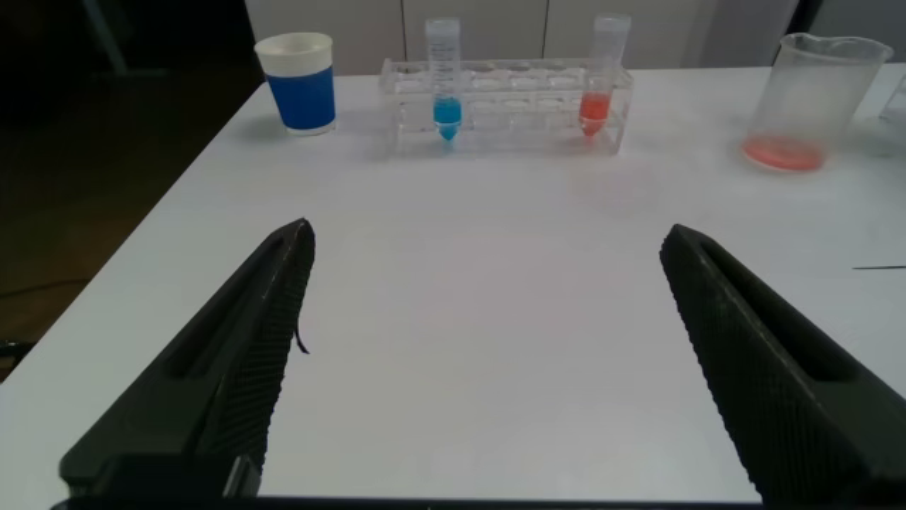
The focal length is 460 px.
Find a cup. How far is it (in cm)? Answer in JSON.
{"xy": [297, 68], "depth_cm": 45.4}
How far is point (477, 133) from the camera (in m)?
0.46
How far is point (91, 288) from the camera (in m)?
0.33
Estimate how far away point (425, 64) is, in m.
0.47
